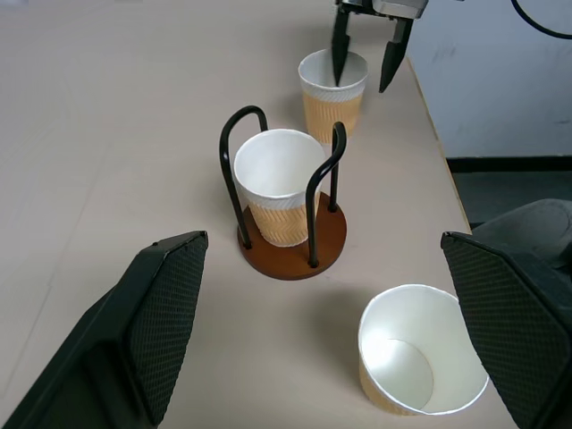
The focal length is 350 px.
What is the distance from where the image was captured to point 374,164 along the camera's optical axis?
400 mm

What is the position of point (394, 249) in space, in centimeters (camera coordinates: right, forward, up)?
(10.3, 33.6, -3.2)

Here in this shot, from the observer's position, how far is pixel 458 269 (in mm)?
96

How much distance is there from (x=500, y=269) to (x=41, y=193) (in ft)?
1.507

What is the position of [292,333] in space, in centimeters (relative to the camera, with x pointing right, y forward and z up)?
(0.5, 29.5, -9.8)

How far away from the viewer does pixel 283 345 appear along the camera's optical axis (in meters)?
0.290

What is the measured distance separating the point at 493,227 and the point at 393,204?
24.5cm

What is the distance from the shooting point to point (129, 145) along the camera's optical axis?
435 mm

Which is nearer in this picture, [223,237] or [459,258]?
[459,258]

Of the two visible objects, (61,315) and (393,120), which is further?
(393,120)

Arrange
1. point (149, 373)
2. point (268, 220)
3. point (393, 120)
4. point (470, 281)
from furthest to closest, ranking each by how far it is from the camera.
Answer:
point (393, 120) > point (268, 220) > point (470, 281) > point (149, 373)

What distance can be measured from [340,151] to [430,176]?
19.2 centimetres

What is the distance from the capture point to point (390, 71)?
375mm

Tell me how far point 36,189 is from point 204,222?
211 mm

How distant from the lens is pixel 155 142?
0.435 metres

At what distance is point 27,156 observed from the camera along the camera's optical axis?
435 millimetres

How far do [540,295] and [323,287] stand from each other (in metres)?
0.258

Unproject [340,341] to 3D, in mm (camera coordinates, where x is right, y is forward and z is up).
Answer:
(44, 288, -103)

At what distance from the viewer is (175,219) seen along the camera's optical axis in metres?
0.366

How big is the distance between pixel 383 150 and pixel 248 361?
27.2cm

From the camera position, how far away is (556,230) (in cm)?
44.2

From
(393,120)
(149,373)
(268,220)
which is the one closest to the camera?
(149,373)

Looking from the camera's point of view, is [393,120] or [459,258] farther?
[393,120]
